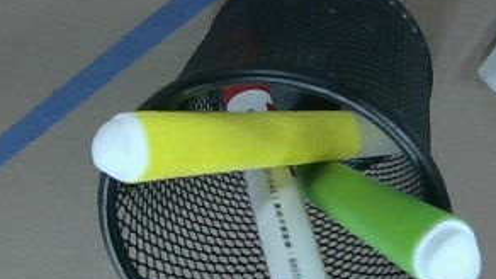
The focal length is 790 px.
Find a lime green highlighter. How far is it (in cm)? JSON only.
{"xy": [430, 242], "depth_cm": 16.5}
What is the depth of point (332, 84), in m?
0.191
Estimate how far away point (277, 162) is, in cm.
21.0
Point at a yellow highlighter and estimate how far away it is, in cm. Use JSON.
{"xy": [143, 147], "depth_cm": 17.5}
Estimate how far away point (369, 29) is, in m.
0.236
